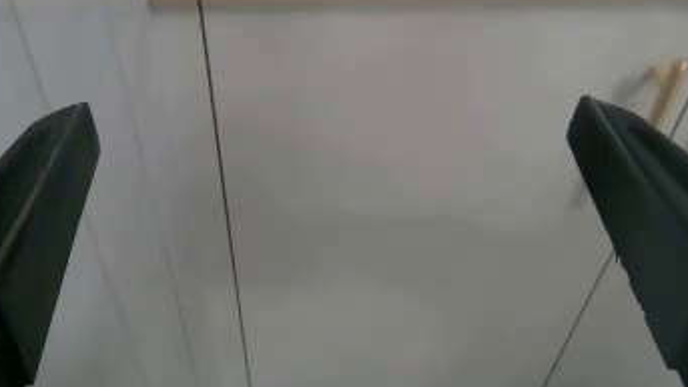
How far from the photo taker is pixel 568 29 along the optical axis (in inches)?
19.09

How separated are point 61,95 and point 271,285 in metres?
0.452

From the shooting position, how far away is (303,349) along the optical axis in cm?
82.1

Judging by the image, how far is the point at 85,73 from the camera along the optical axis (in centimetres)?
31.6

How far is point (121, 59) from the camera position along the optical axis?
37.1 cm

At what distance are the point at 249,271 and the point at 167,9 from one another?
0.326 m

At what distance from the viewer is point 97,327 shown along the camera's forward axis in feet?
1.192

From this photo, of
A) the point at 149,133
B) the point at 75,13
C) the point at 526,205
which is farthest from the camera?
the point at 526,205

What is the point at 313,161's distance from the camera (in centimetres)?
57.1

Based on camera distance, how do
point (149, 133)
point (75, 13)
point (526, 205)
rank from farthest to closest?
point (526, 205)
point (149, 133)
point (75, 13)

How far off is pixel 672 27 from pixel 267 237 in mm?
391

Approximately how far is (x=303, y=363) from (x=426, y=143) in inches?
16.02

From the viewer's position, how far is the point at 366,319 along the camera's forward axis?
779 millimetres

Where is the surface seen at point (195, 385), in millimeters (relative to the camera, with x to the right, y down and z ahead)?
(-150, 192, 657)

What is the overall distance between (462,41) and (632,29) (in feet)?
0.411

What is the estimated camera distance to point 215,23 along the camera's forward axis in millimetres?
452

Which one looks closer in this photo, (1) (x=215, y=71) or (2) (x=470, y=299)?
(1) (x=215, y=71)

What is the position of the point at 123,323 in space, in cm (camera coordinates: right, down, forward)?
(-13.9, 8.2, 40.7)

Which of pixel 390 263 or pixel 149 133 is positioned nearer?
pixel 149 133

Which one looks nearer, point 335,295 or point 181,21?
point 181,21

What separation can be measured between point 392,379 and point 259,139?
484mm

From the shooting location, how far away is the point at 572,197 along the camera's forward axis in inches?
25.07

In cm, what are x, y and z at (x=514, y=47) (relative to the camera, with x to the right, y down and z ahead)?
(12.6, -11.0, 49.3)
